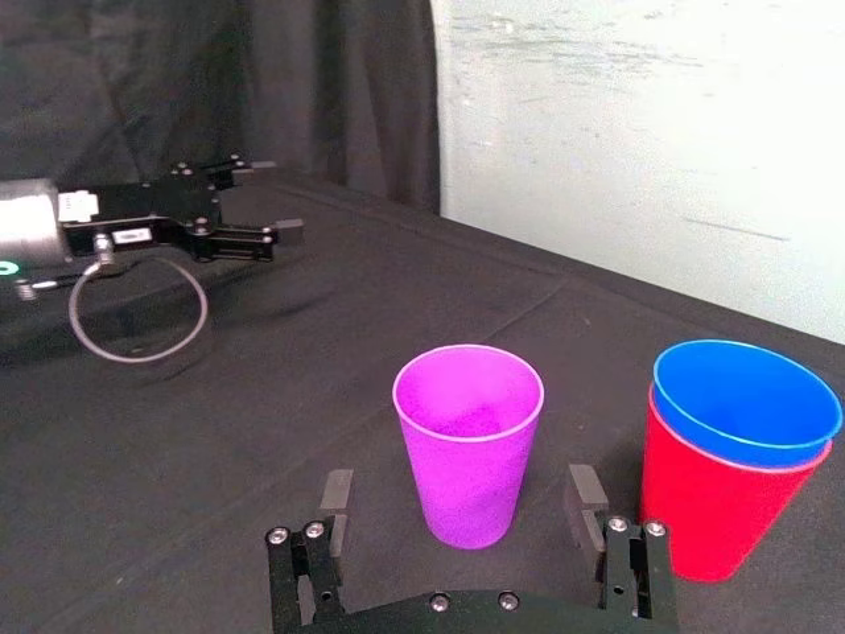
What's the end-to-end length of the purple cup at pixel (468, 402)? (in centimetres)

Approx. 9.2cm.

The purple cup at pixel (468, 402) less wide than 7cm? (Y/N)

Y.

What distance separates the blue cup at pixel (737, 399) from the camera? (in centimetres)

Approx. 22.9cm.

